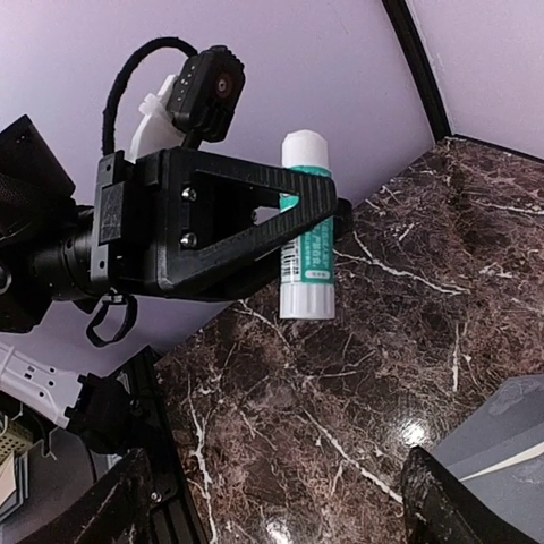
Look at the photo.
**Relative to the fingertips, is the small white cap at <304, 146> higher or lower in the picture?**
In the picture, the small white cap at <304, 146> appears higher than the fingertips.

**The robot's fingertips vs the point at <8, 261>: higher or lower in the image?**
The robot's fingertips are lower in the image.

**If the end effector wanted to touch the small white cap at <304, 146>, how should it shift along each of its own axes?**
You'd move 0.012 m to the right, 0.066 m up and 0.112 m forward.

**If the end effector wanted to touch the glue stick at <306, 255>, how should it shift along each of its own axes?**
You'd move 0.012 m to the right, 0.026 m up and 0.082 m forward.

